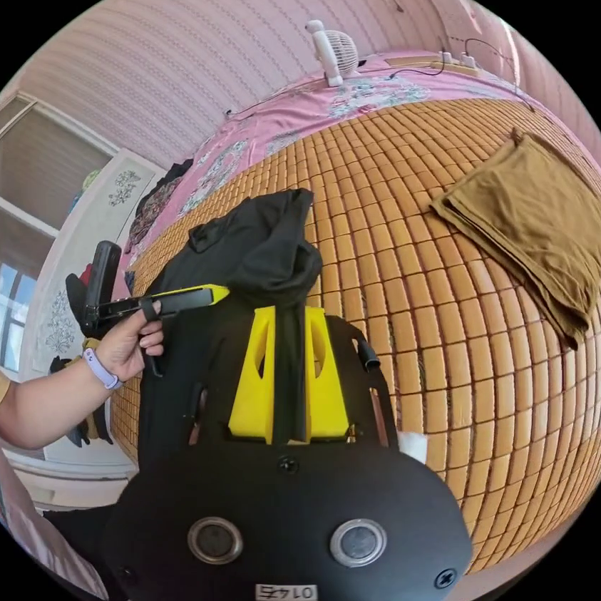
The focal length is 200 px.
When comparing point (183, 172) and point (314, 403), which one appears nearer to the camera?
point (314, 403)

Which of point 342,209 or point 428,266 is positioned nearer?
point 428,266

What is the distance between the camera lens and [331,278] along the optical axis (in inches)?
9.70

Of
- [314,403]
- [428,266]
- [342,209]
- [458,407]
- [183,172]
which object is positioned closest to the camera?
[314,403]

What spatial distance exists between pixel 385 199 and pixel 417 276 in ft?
0.42

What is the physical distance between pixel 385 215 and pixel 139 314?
33.6 cm

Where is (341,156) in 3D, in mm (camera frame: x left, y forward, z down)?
(-82, 325, -275)

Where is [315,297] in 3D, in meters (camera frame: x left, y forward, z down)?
(-0.018, 0.247, -0.004)

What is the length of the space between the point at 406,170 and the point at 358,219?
0.12m

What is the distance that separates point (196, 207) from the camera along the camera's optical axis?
0.60 m

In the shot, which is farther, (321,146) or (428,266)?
(321,146)

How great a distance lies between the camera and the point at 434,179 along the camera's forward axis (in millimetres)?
219

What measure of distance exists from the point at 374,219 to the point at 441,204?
91 mm

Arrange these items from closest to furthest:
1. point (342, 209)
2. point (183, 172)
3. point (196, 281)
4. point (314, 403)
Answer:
point (314, 403)
point (342, 209)
point (196, 281)
point (183, 172)

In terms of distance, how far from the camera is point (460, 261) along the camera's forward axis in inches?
6.89

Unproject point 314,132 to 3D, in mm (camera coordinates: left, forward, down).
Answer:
(-42, 410, -430)

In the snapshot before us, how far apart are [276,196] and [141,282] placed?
0.66m

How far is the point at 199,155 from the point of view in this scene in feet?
3.16

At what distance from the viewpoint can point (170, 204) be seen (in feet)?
2.68

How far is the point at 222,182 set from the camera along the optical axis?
0.56 m

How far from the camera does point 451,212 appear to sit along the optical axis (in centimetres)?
18.9

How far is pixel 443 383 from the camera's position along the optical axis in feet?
0.49

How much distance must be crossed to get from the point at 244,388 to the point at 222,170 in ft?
2.59
